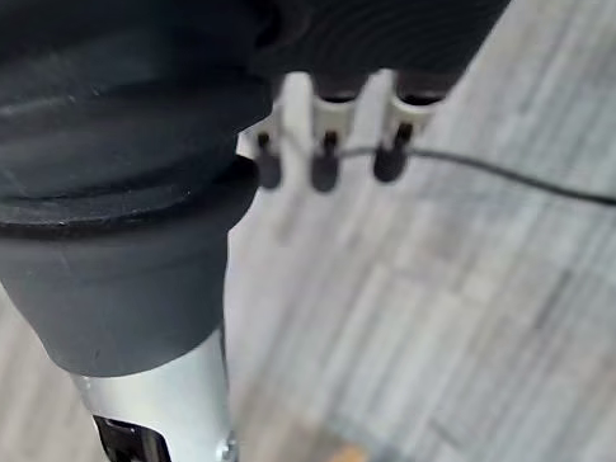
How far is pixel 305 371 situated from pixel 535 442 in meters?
0.372

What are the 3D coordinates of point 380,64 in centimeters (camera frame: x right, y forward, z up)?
(1.5, 7.7, 3.3)

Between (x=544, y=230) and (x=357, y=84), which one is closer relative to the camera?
(x=357, y=84)

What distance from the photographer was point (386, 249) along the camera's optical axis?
62.6cm

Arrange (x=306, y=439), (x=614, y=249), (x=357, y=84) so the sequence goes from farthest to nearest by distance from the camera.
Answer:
(x=306, y=439), (x=614, y=249), (x=357, y=84)

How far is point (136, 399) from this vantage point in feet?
0.246

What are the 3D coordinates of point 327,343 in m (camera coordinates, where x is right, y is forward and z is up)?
(0.034, 0.676, -0.201)

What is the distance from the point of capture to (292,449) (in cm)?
70.8

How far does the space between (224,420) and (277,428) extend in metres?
0.714

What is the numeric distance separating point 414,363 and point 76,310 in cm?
61.2

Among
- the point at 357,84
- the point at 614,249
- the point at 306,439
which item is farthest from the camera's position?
the point at 306,439

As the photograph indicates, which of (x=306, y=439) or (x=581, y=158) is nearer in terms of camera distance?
(x=581, y=158)

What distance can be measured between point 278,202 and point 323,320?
23.5 centimetres

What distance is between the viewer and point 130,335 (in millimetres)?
67

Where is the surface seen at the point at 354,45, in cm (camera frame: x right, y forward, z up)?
(0.9, 7.0, 3.4)

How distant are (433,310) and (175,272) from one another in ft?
1.906

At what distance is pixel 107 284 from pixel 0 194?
18mm

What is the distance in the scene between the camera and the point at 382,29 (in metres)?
0.067

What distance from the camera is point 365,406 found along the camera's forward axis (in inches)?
25.16

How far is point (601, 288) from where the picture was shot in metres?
0.485

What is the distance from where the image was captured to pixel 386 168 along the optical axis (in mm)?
192

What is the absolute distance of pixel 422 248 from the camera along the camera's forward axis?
598mm

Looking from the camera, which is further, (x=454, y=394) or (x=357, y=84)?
(x=454, y=394)
